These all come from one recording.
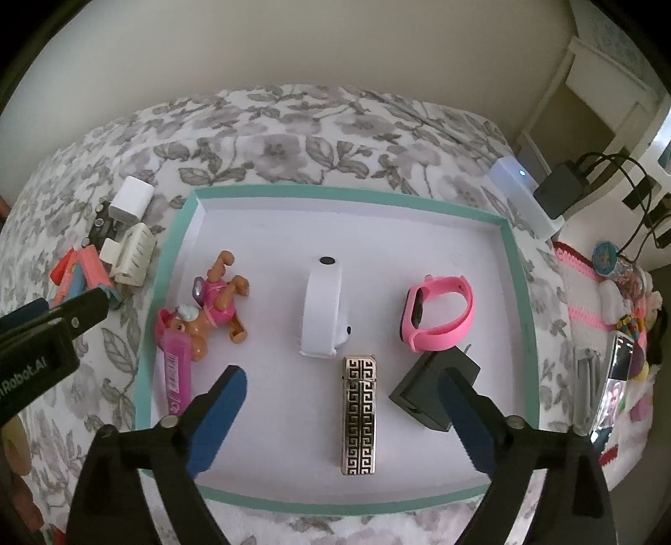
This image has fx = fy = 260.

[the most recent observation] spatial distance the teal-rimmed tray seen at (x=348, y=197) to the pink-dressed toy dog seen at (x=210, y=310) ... 13.7 cm.
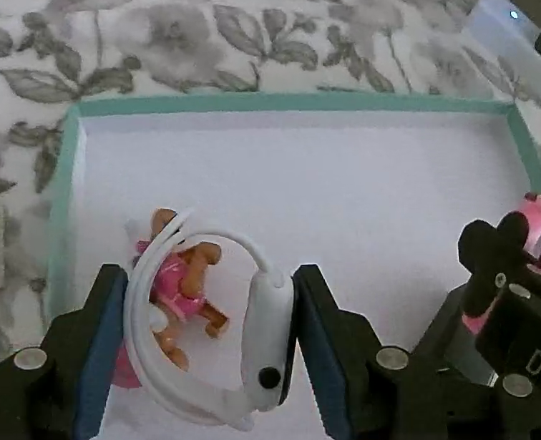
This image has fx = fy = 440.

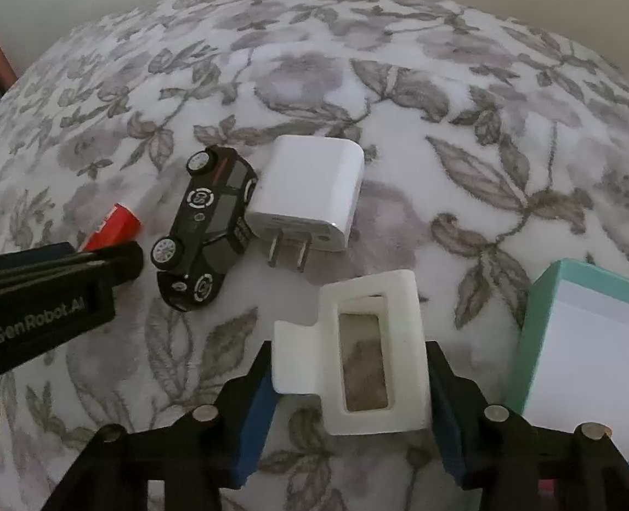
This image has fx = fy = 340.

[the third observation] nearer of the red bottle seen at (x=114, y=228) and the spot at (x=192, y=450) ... The spot at (x=192, y=450).
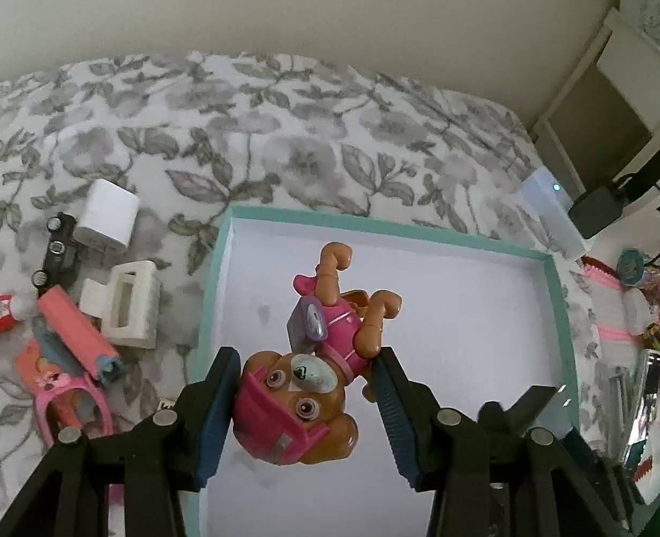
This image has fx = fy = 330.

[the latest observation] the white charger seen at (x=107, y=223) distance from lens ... 18.5 cm.
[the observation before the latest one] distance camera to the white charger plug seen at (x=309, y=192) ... 12.8 cm.
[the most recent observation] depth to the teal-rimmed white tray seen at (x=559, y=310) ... 25.0 cm.
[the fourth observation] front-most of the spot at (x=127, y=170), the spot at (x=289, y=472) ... The spot at (x=289, y=472).
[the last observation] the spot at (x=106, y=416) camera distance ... 14.4 cm.
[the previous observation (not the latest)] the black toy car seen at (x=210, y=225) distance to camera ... 12.4 cm.
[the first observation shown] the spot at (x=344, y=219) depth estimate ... 21.4 cm.
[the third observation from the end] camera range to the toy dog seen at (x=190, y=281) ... 18.9 cm.
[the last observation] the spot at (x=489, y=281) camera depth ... 26.5 cm.
